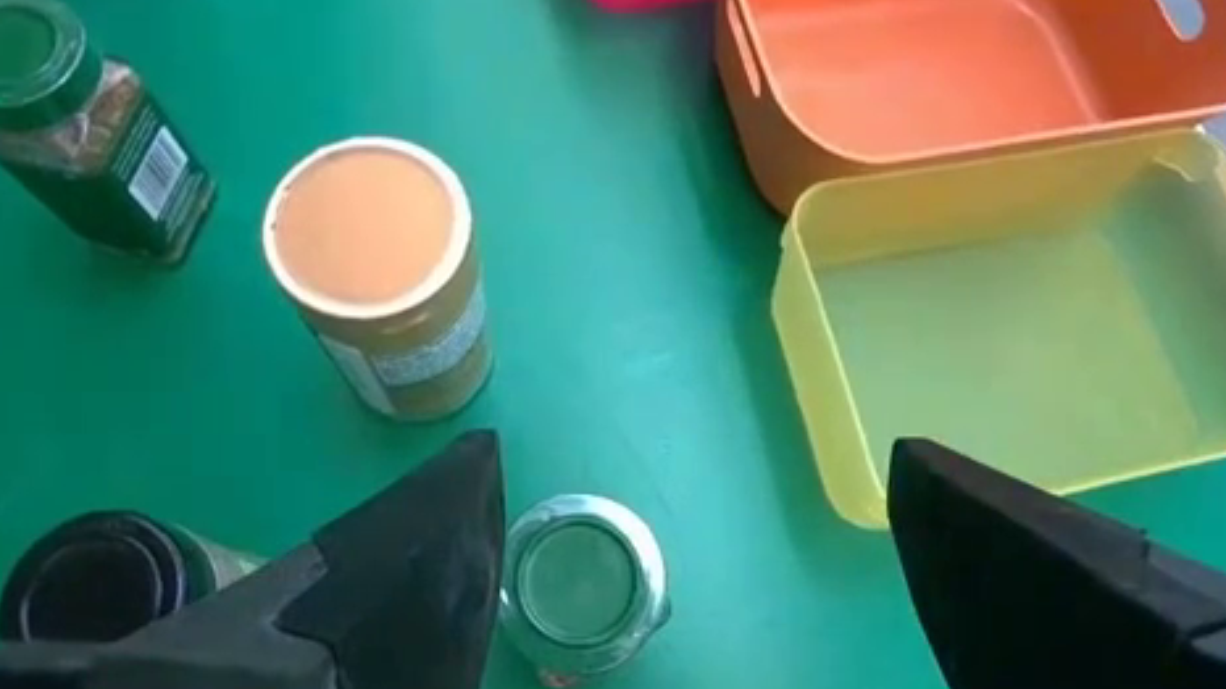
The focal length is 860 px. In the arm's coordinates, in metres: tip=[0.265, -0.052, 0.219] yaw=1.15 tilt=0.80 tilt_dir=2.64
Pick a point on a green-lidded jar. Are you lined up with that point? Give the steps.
Green-lidded jar: at (588, 606)
Going straight down, the gripper lands at: (627, 595)
Offset right in the image ≈ -0.010 m
Offset up in the image ≈ -0.002 m
Image right, in the arm's axes = (cos(yaw), sin(yaw)) = (cos(1.15), sin(1.15)) = (0.408, 0.913)
Image up, in the arm's axes = (-sin(yaw), cos(yaw)) = (-0.913, 0.408)
Move = offset right * image right + offset up * image up = -0.010 * (0.408, 0.913) + (-0.002) * (-0.913, 0.408) = (-0.002, -0.010) m
New position = tip + move = (0.265, -0.052) + (-0.002, -0.010) = (0.263, -0.062) m
Distance to move = sqrt((-0.002)^2 + (-0.010)^2) = 0.010 m
Lined up (within 0.02 m)? 0.010 < 0.02, so yes
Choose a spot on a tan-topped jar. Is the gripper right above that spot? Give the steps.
Tan-topped jar: at (369, 253)
Going straight down, the gripper lands at: (627, 595)
Offset right in the image ≈ -0.073 m
Offset up in the image ≈ 0.089 m
Image right, in the arm's axes = (cos(yaw), sin(yaw)) = (cos(1.15), sin(1.15)) = (0.408, 0.913)
Image up, in the arm's axes = (-sin(yaw), cos(yaw)) = (-0.913, 0.408)
Move = offset right * image right + offset up * image up = -0.073 * (0.408, 0.913) + 0.089 * (-0.913, 0.408) = (-0.111, -0.030) m
New position = tip + move = (0.265, -0.052) + (-0.111, -0.030) = (0.154, -0.082) m
Distance to move = sqrt((-0.111)^2 + (-0.030)^2) = 0.115 m
Lined up (within 0.02 m)? 0.115 >= 0.02, so no
